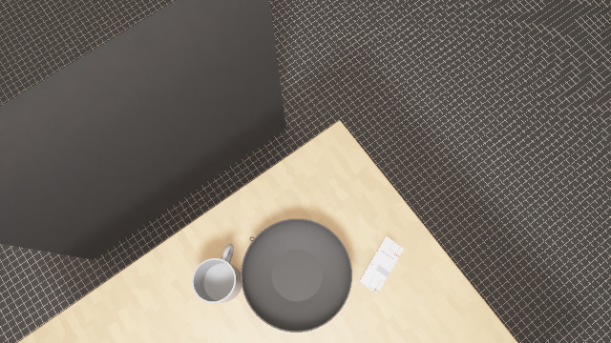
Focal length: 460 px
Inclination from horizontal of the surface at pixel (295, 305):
22°
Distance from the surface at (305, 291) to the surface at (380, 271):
16.4 cm
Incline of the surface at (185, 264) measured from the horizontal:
0°
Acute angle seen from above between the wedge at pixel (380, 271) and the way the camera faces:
34°
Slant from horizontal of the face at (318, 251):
25°
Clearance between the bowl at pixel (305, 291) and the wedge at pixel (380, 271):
2.8 cm
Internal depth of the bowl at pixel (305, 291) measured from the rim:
5.4 cm
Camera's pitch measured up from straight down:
15°
